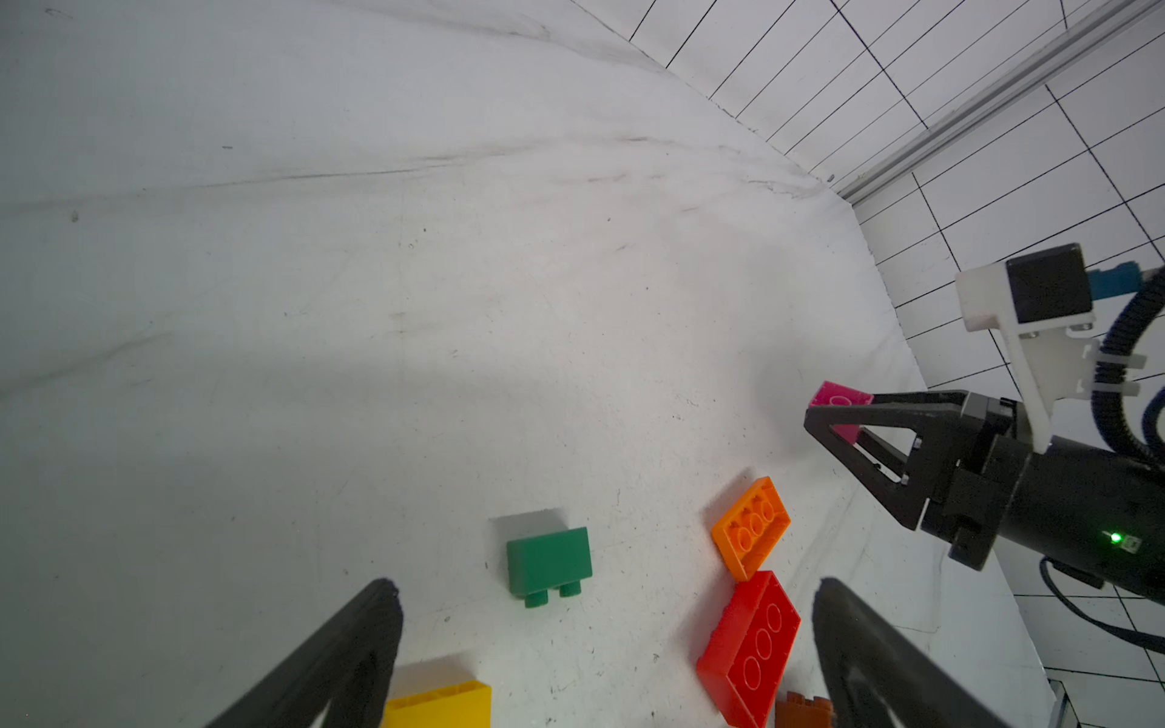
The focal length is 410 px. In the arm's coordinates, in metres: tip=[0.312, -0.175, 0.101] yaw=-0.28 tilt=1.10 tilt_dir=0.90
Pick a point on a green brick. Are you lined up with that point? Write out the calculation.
Green brick: pixel (548, 559)
Going straight down, the gripper lands at: (466, 599)
Offset right in the picture ≈ 0.025 m
Offset up in the picture ≈ 0.014 m
Picture right, in the arm's axes = (cos(yaw), sin(yaw)) = (cos(-0.28), sin(-0.28)) = (0.961, -0.276)
Picture up, in the arm's axes = (-sin(yaw), cos(yaw)) = (0.276, 0.961)
Move = offset right × picture right + offset up × picture up = 0.025 × (0.961, -0.276) + 0.014 × (0.276, 0.961) = (0.028, 0.007) m
Goal = tip + move = (0.312, -0.175) + (0.028, 0.007) = (0.340, -0.168) m
Distance to move = √(0.028² + 0.007²) = 0.029 m
Lined up (within 0.02 m)? 0.029 ≥ 0.02, so no
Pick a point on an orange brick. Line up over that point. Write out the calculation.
Orange brick: pixel (750, 529)
Going straight down, the gripper lands at: (466, 599)
Offset right in the picture ≈ 0.165 m
Offset up in the picture ≈ 0.036 m
Picture right, in the arm's axes = (cos(yaw), sin(yaw)) = (cos(-0.28), sin(-0.28)) = (0.961, -0.276)
Picture up, in the arm's axes = (-sin(yaw), cos(yaw)) = (0.276, 0.961)
Move = offset right × picture right + offset up × picture up = 0.165 × (0.961, -0.276) + 0.036 × (0.276, 0.961) = (0.169, -0.011) m
Goal = tip + move = (0.312, -0.175) + (0.169, -0.011) = (0.481, -0.186) m
Distance to move = √(0.169² + (-0.011)²) = 0.169 m
Lined up already (within 0.02 m)? 0.169 ≥ 0.02, so no
